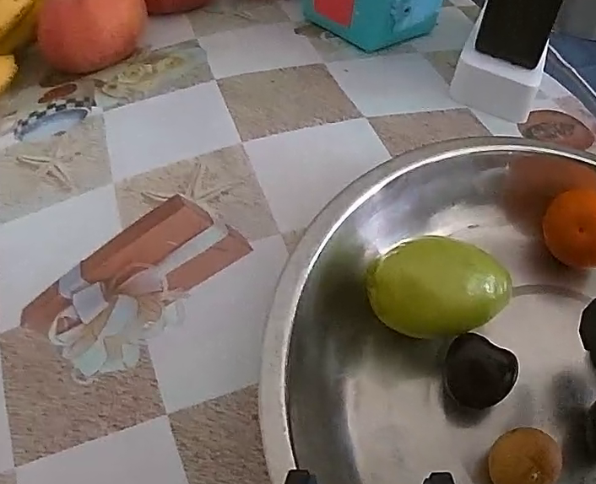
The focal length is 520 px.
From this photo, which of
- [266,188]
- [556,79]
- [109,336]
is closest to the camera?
[109,336]

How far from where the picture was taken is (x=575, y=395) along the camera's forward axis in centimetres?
18.1

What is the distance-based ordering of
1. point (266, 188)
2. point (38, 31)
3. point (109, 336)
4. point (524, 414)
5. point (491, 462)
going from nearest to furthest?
point (491, 462) → point (524, 414) → point (109, 336) → point (266, 188) → point (38, 31)

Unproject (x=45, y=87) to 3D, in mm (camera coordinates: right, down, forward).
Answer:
(-169, -110, 309)

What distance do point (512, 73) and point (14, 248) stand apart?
10.84 inches

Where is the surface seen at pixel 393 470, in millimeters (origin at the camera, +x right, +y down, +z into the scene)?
(33, 79, 165)

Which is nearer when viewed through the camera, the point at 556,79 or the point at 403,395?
the point at 403,395

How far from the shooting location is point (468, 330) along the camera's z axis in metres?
0.18

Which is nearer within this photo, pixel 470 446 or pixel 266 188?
pixel 470 446

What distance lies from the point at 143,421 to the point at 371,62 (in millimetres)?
245

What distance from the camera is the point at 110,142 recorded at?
0.27m

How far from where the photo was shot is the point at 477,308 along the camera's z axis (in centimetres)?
17.4

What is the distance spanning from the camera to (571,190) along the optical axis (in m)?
0.21

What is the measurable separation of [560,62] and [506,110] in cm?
10.5

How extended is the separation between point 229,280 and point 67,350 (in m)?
0.07

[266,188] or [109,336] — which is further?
[266,188]

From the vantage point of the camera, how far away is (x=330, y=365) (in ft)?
0.58

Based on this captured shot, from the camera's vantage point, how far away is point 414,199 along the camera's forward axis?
21.2 cm

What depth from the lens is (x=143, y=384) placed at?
0.19 m

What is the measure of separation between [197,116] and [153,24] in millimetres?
133

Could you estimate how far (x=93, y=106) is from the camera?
0.29 m

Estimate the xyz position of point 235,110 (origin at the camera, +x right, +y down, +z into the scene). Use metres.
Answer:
(-0.035, -0.073, 0.278)

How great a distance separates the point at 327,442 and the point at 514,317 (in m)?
0.10
